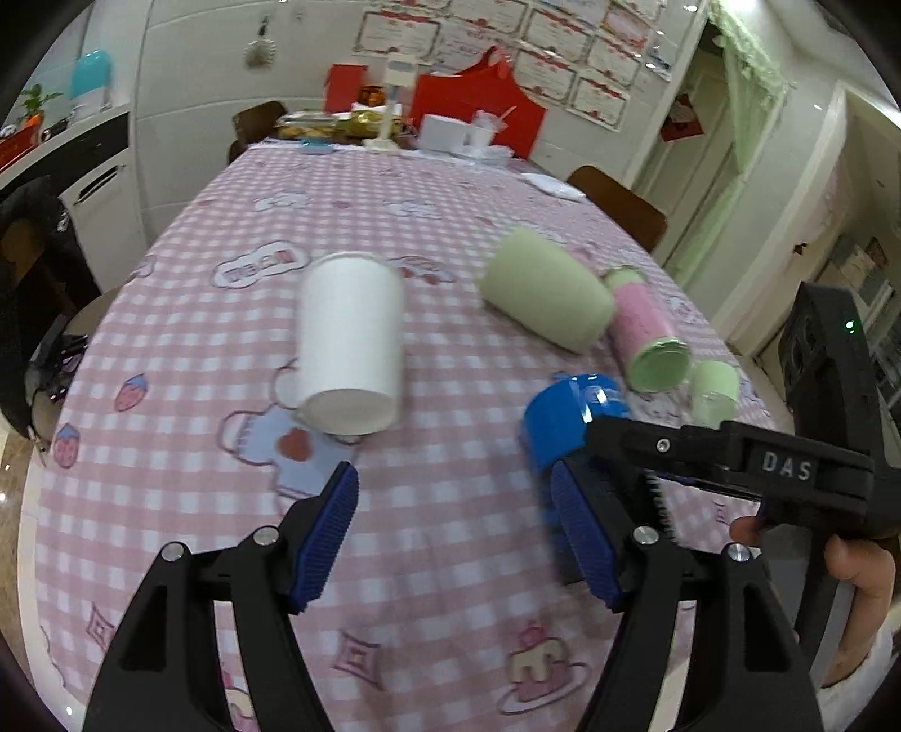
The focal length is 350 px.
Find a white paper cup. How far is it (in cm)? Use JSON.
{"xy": [352, 295], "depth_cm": 17.5}
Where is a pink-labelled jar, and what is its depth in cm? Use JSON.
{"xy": [655, 359], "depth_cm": 25.9}
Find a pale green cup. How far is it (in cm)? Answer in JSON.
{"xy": [714, 379], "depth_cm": 27.0}
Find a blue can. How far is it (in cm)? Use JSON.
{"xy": [555, 420], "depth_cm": 17.3}
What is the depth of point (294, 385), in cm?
20.0
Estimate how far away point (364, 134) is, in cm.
65.8
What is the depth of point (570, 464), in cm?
10.9
